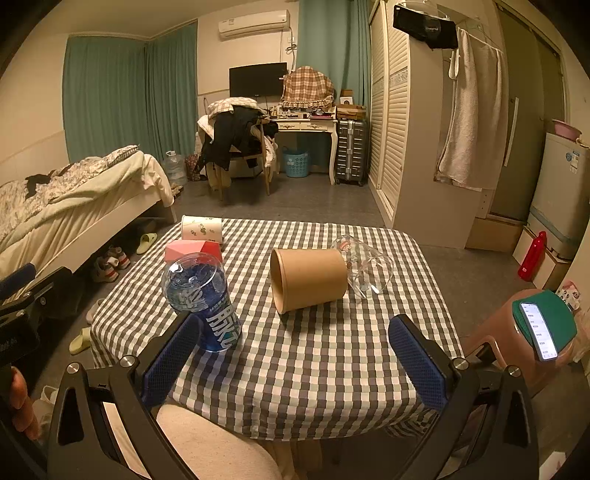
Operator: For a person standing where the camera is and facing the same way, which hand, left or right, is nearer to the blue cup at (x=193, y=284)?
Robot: left
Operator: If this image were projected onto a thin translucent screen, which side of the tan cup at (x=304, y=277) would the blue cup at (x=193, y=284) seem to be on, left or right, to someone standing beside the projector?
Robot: left
